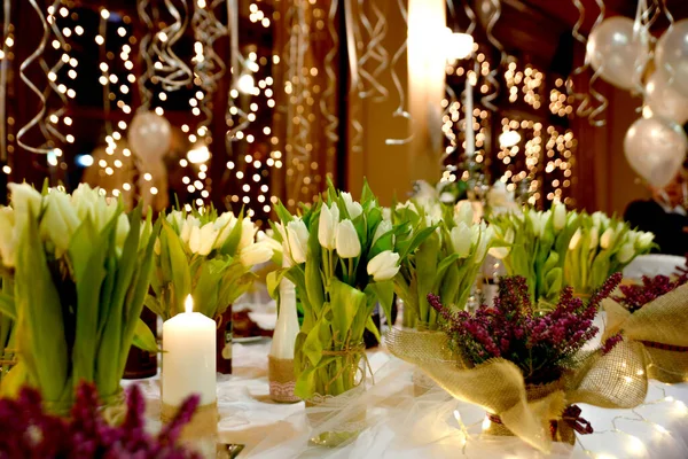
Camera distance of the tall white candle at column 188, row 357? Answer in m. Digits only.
1.34

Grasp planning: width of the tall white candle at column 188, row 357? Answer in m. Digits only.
0.07

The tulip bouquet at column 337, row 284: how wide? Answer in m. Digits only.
0.17

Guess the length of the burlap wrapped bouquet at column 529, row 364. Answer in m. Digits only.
0.34

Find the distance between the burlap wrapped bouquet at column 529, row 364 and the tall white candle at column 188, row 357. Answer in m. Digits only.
0.45

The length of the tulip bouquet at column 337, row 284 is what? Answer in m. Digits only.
0.28

